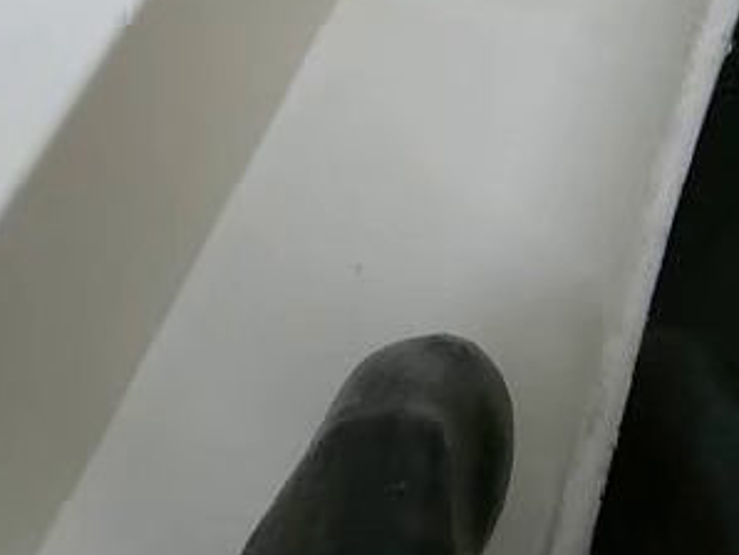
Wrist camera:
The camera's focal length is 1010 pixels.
### Camera distance of the point at <499, 273> (mm)? A rough figure will do.
150 mm.

### need distance the point at <43, 464> to the point at <450, 308>
In mm, please. A rough figure will do.
60 mm.

### what is distance of the point at <569, 528> to the camera
In mm, please. A rough figure will do.
72 mm.

### the depth at the point at <23, 509> (mm)? A rough figure will do.
135 mm.

### Where along the depth axis is the point at <450, 308>, counting from the camera (mm)? A rough figure will do.
149 mm.

### Where along the depth axis is the point at <437, 174>, counting from the camera (mm)? A rough figure will do.
167 mm.

